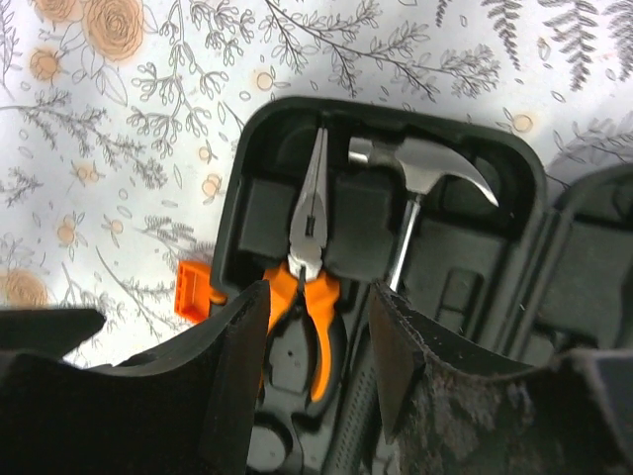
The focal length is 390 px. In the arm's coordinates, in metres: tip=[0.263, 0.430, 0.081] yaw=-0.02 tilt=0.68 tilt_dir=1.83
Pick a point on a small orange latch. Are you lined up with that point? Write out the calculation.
Small orange latch: at (194, 299)
Going straight down, the gripper lands at: (340, 257)
Offset right in the picture: about -0.098 m
Offset up in the picture: about -0.039 m
Picture right, in the arm's axes = (cos(yaw), sin(yaw)) = (cos(-0.02), sin(-0.02)) = (1.000, -0.020)
Picture up, in the arm's axes = (-sin(yaw), cos(yaw)) = (0.020, 1.000)
Move = offset right * picture right + offset up * picture up = -0.098 * (1.000, -0.020) + (-0.039) * (0.020, 1.000) = (-0.099, -0.037) m
Target = tip + move = (0.263, 0.430) + (-0.099, -0.037) = (0.164, 0.393) m
Length of the move = sqrt((-0.099)^2 + (-0.037)^2) = 0.106 m
Lined up (within 0.02 m)? 0.106 >= 0.02, so no
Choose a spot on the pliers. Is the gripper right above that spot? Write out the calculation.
Pliers: at (300, 274)
Going straight down, the gripper lands at: (340, 257)
Offset right in the picture: about -0.019 m
Offset up in the picture: about -0.008 m
Picture right, in the arm's axes = (cos(yaw), sin(yaw)) = (cos(-0.02), sin(-0.02)) = (1.000, -0.020)
Picture up, in the arm's axes = (-sin(yaw), cos(yaw)) = (0.020, 1.000)
Move = offset right * picture right + offset up * picture up = -0.019 * (1.000, -0.020) + (-0.008) * (0.020, 1.000) = (-0.019, -0.008) m
Target = tip + move = (0.263, 0.430) + (-0.019, -0.008) = (0.244, 0.422) m
Length of the move = sqrt((-0.019)^2 + (-0.008)^2) = 0.021 m
Lined up (within 0.02 m)? 0.021 >= 0.02, so no
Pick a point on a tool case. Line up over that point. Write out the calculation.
Tool case: at (528, 277)
Going straight down, the gripper lands at: (340, 257)
Offset right in the picture: about 0.088 m
Offset up in the picture: about -0.003 m
Picture right, in the arm's axes = (cos(yaw), sin(yaw)) = (cos(-0.02), sin(-0.02)) = (1.000, -0.020)
Picture up, in the arm's axes = (-sin(yaw), cos(yaw)) = (0.020, 1.000)
Move = offset right * picture right + offset up * picture up = 0.088 * (1.000, -0.020) + (-0.003) * (0.020, 1.000) = (0.088, -0.005) m
Target = tip + move = (0.263, 0.430) + (0.088, -0.005) = (0.351, 0.425) m
Length of the move = sqrt(0.088^2 + (-0.005)^2) = 0.088 m
Lined up before the move (within 0.02 m)? 0.088 >= 0.02, so no
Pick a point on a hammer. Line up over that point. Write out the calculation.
Hammer: at (422, 160)
Going straight down, the gripper lands at: (340, 257)
Offset right in the picture: about 0.038 m
Offset up in the picture: about 0.049 m
Picture right, in the arm's axes = (cos(yaw), sin(yaw)) = (cos(-0.02), sin(-0.02)) = (1.000, -0.020)
Picture up, in the arm's axes = (-sin(yaw), cos(yaw)) = (0.020, 1.000)
Move = offset right * picture right + offset up * picture up = 0.038 * (1.000, -0.020) + 0.049 * (0.020, 1.000) = (0.039, 0.048) m
Target = tip + move = (0.263, 0.430) + (0.039, 0.048) = (0.302, 0.478) m
Length of the move = sqrt(0.039^2 + 0.048^2) = 0.062 m
Lined up before the move (within 0.02 m)? 0.062 >= 0.02, so no
